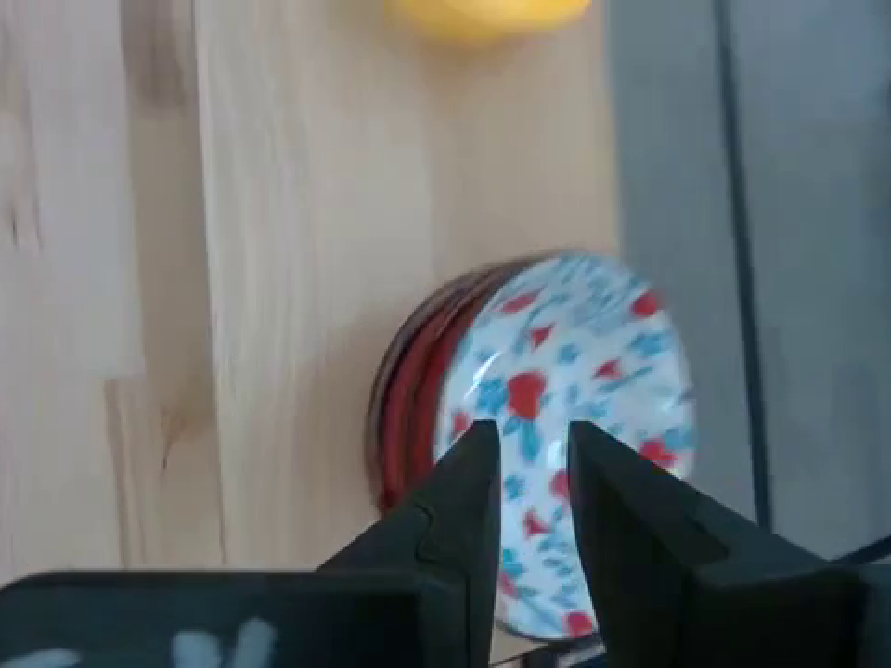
camera-to-top floral bowl at <570, 355> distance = 21 cm
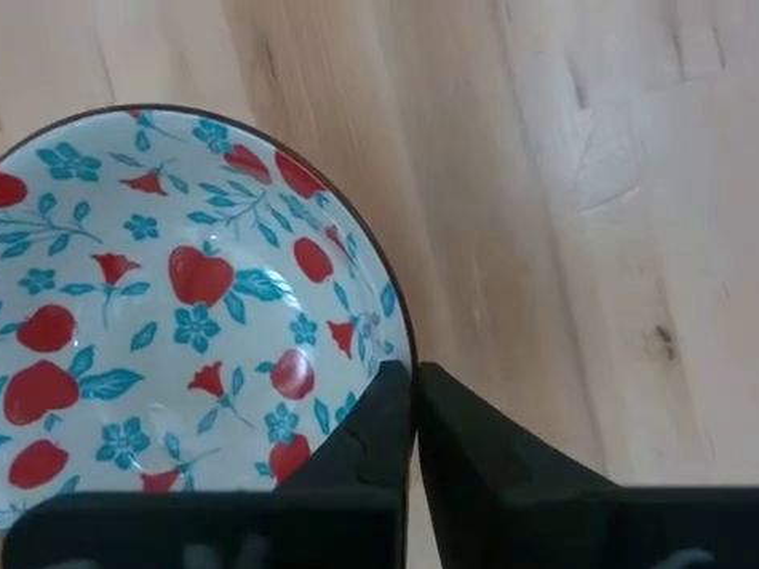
camera-to-top floral bowl at <165, 326> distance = 15 cm
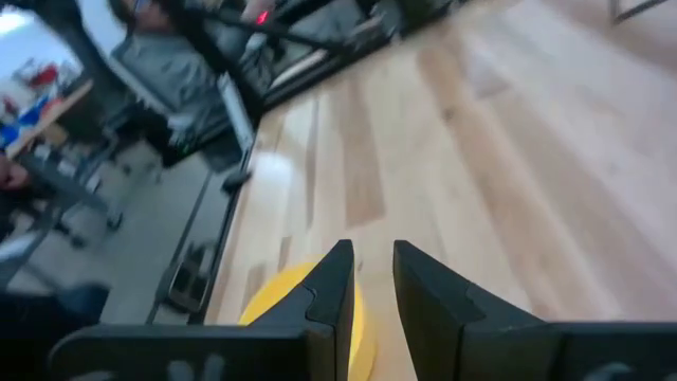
camera-to-yellow bowl at <365, 342> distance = 24 cm
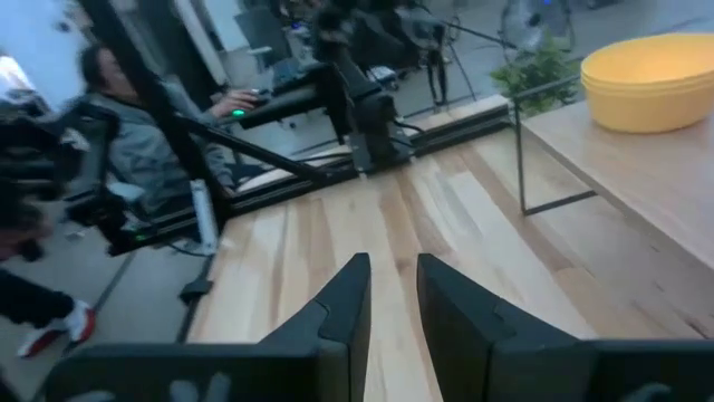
camera-to-top bowl at <645, 63> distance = 39 cm
